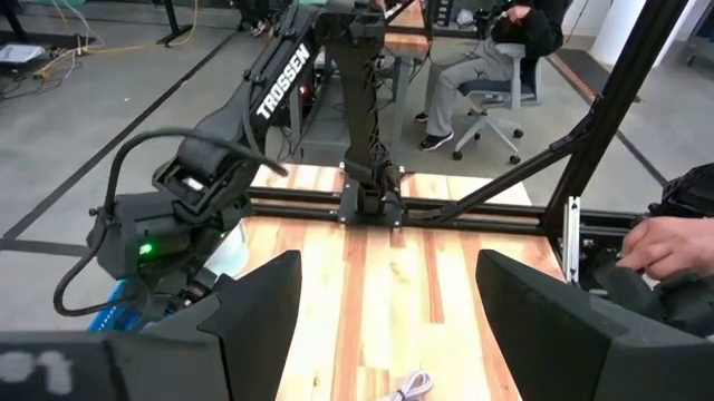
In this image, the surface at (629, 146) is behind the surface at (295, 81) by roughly 7 ft.
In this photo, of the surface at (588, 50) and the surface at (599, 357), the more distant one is the surface at (588, 50).
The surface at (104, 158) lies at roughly 7 ft from the camera.
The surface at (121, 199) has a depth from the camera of 1 ft.
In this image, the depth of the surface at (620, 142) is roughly 9 ft.
